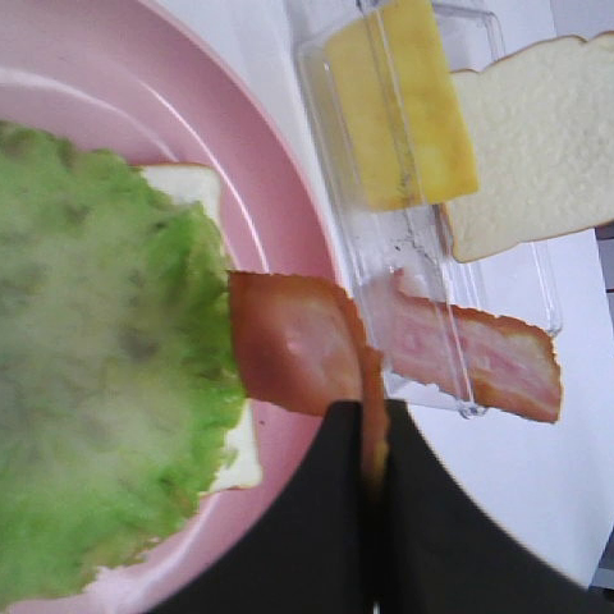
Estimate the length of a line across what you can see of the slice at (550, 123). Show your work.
Physical span ≈ 10.1 cm
Endpoints: (529, 47), (580, 228)
Span in the image = √((580 − 529)² + (228 − 47)²) = 188 px
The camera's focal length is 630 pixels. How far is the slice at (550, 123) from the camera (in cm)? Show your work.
Depth = focal length × physical span / span in the image = 630 × 10.1 / 188 = 33.8 cm
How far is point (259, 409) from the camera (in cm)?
23.8
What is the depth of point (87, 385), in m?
0.165
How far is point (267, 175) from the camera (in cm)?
23.1
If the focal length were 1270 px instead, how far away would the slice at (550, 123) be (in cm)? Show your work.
Depth = focal length × physical span / span in the image = 1270 × 10.1 / 188 = 68.2 cm
